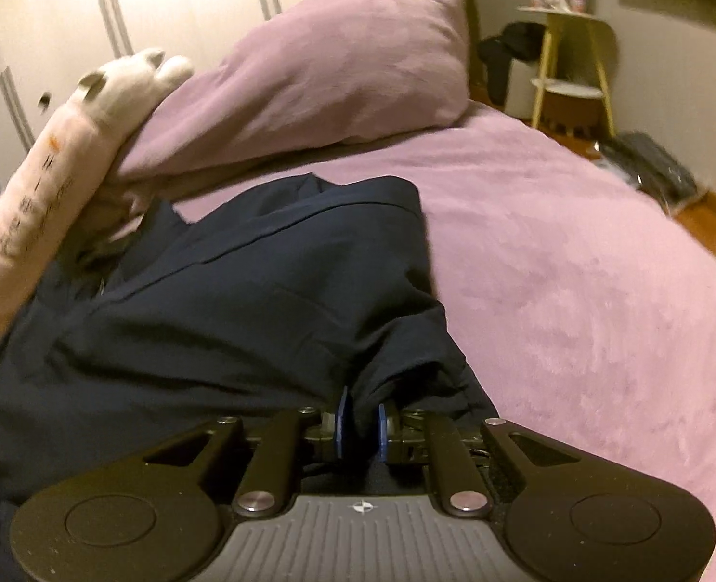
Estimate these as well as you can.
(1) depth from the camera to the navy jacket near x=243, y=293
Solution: 15.6 cm
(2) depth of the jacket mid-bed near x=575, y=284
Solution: 18.8 cm
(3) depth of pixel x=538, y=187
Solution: 27.3 cm
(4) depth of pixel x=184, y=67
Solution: 43.6 cm
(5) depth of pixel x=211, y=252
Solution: 18.2 cm
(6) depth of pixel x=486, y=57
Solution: 172.4 cm
